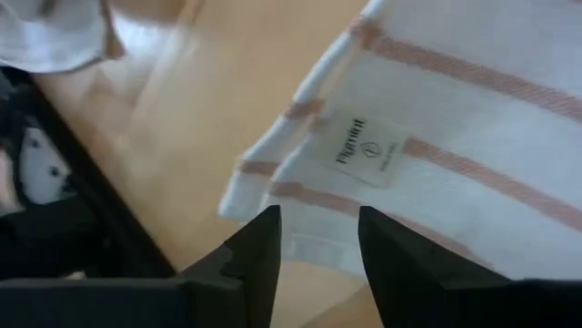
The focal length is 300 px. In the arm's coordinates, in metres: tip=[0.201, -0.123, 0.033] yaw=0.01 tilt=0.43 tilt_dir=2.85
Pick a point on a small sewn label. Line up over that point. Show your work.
Small sewn label: at (369, 149)
Where the gripper would land: (345, 190)
Offset right in the picture ≈ 0.010 m
Offset up in the picture ≈ 0.021 m
Picture right, in the arm's axes = (cos(yaw), sin(yaw)) = (cos(0.01), sin(0.01)) = (1.000, 0.010)
Picture up, in the arm's axes = (-sin(yaw), cos(yaw)) = (-0.010, 1.000)
Move = offset right × picture right + offset up × picture up = 0.010 × (1.000, 0.010) + 0.021 × (-0.010, 1.000) = (0.010, 0.021) m
Target = tip + move = (0.201, -0.123) + (0.010, 0.021) = (0.211, -0.102) m
Length of the move = √(0.010² + 0.021²) = 0.023 m
Lined up already (within 0.02 m)? 0.023 ≥ 0.02, so no
